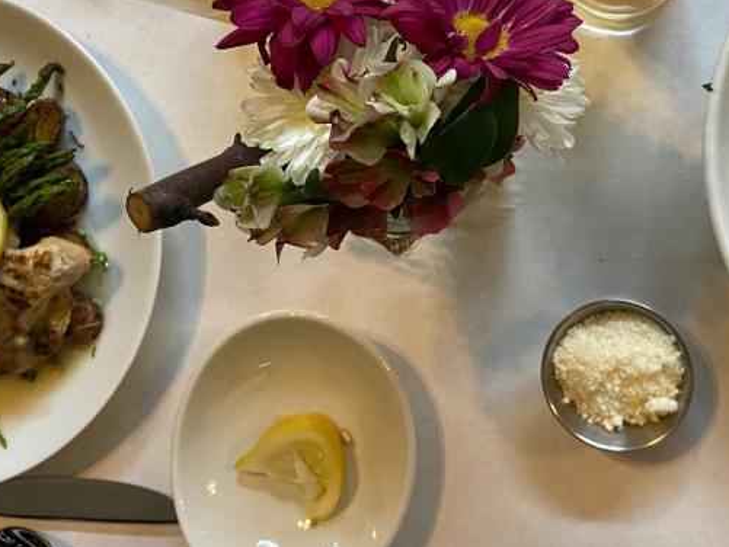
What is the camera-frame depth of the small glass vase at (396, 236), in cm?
47.3
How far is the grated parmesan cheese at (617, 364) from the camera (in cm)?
54.7
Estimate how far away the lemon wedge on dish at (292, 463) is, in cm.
57.9
